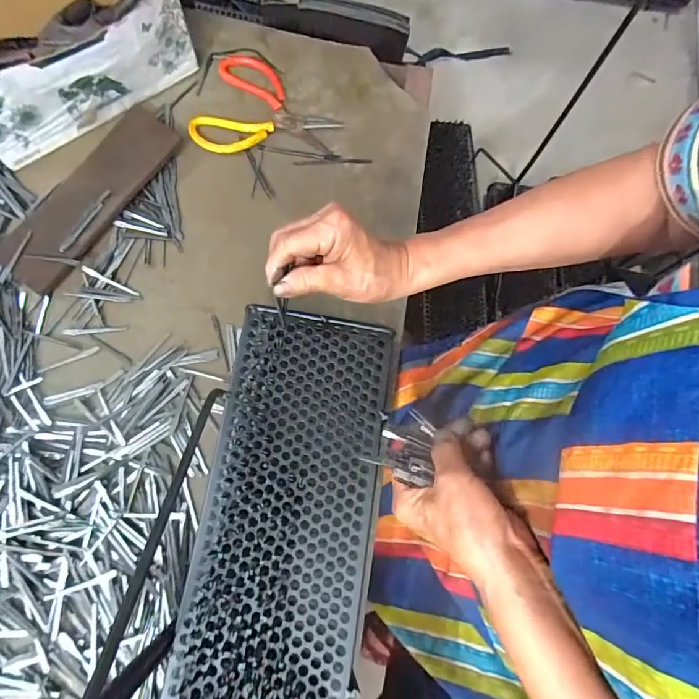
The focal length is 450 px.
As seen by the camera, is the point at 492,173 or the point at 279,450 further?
the point at 492,173

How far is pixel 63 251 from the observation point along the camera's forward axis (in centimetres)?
47.6

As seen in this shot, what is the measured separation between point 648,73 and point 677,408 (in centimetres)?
152.6

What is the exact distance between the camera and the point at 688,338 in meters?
0.24

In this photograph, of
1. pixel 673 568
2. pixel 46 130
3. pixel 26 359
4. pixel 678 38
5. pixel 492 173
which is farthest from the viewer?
pixel 678 38

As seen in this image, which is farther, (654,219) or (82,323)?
(82,323)

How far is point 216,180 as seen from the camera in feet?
1.79

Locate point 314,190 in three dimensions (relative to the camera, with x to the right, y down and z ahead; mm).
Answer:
(-48, -197, 560)

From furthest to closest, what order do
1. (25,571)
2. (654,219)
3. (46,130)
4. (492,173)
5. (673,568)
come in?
(492,173)
(46,130)
(25,571)
(654,219)
(673,568)

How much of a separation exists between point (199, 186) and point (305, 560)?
0.44 metres

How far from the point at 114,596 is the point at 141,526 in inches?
2.47

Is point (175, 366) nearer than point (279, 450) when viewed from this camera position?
No

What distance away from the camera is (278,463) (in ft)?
1.29

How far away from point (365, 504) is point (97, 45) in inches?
21.54

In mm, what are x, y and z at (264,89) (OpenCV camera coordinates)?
(-116, -342, 588)

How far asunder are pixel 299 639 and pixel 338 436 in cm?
16.5

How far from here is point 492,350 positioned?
1.521 feet

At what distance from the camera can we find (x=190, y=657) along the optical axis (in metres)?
0.34

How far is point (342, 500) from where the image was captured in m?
0.39

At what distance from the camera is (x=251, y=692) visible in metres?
0.34

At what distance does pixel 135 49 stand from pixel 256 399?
433 mm

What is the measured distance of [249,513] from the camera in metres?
0.38

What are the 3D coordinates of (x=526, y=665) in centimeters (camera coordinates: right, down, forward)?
(10.0, 18.4, 27.5)
